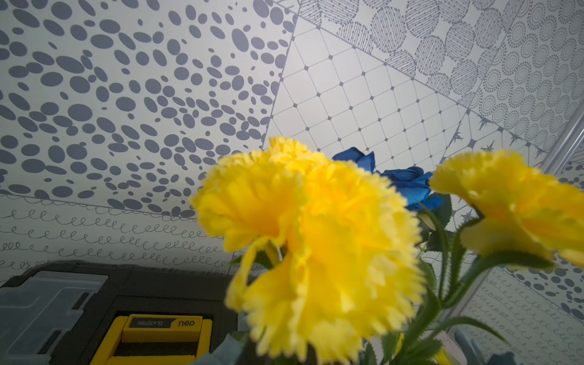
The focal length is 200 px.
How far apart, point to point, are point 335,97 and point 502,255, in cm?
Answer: Around 31.2 centimeters.
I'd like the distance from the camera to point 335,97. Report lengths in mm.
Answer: Around 357 millimeters.
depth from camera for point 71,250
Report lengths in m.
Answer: Around 0.324 meters.
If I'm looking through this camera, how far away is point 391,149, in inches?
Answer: Around 16.8 inches.
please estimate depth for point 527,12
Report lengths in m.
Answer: Around 0.401 meters.
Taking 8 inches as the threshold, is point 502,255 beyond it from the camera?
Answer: No.
